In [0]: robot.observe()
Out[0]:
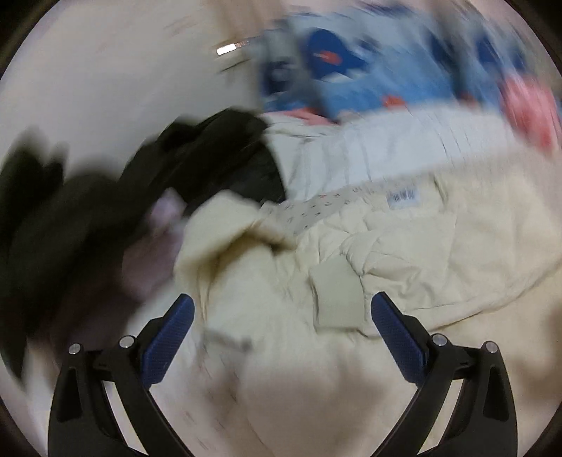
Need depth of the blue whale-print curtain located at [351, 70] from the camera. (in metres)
0.587 metres
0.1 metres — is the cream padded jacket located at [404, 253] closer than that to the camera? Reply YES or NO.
NO
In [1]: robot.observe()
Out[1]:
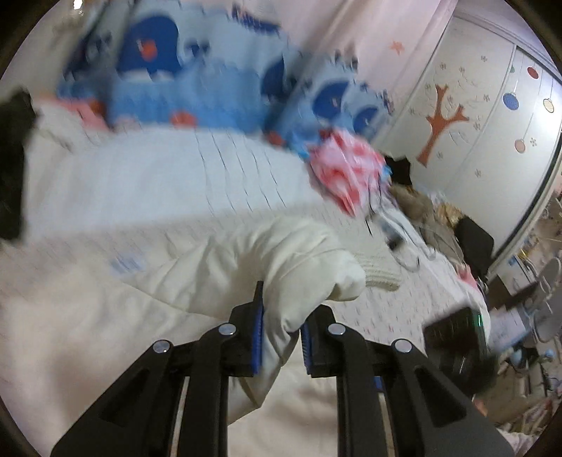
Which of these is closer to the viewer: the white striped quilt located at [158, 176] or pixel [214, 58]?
the white striped quilt located at [158, 176]
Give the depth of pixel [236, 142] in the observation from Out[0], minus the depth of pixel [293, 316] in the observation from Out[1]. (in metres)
0.362 metres
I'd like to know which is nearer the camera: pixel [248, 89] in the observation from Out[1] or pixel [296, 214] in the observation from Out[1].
pixel [296, 214] in the observation from Out[1]
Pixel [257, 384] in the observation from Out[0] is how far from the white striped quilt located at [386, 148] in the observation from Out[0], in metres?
0.580 metres
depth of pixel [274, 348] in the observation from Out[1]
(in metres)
0.086 metres
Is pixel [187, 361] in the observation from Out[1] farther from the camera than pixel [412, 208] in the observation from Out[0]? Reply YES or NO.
NO
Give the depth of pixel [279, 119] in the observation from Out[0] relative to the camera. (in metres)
0.655 metres
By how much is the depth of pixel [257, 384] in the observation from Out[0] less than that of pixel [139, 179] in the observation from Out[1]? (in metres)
0.234 metres
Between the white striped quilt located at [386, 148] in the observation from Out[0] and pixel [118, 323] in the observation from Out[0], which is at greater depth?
the white striped quilt located at [386, 148] in the observation from Out[0]
